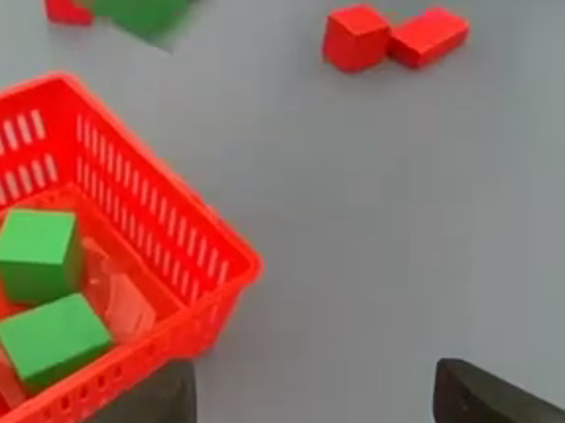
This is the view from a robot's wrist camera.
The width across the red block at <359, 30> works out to 0.04 meters.
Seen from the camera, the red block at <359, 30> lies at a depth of 0.40 meters.
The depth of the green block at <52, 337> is 0.25 meters.
